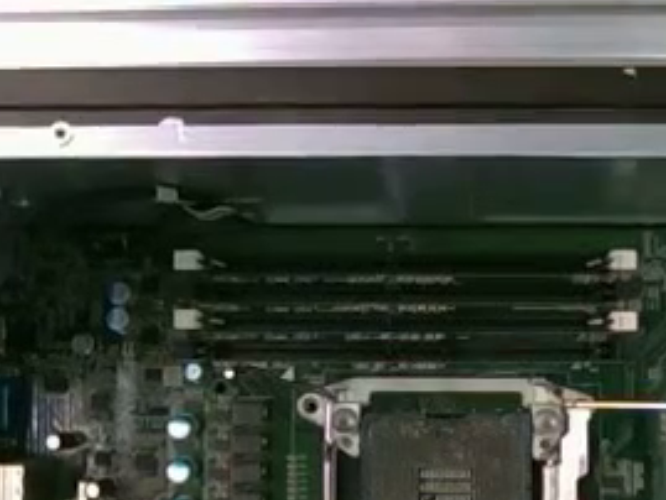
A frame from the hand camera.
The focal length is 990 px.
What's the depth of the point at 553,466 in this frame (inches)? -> Its depth is about 12.8 inches.
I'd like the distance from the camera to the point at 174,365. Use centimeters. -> Close to 34.9 centimeters.
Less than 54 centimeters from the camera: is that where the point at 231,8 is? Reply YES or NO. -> YES
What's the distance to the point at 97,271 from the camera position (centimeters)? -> Its depth is about 35.8 centimeters.
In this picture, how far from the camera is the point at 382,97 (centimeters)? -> It's about 20.1 centimeters away.
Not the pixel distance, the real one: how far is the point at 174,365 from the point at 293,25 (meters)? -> Roughly 0.137 meters in a straight line.
